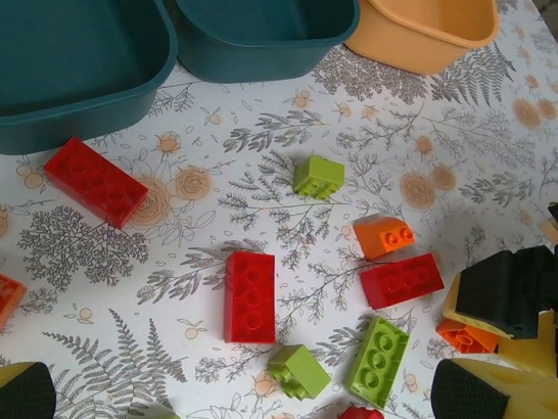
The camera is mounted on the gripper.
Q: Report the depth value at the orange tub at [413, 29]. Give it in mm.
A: Somewhere near 359 millimetres.
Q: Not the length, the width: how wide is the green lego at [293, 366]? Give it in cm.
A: Probably around 3.8 centimetres.
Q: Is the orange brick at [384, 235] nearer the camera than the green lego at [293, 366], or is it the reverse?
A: Pretty sure it's the green lego.
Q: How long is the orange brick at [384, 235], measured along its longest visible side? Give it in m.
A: My estimate is 0.041 metres.
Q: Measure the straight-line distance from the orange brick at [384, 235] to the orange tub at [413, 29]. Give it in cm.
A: Roughly 19.5 centimetres.
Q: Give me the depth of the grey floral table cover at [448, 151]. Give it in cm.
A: The camera is 41.3 centimetres from the grey floral table cover at [448, 151].
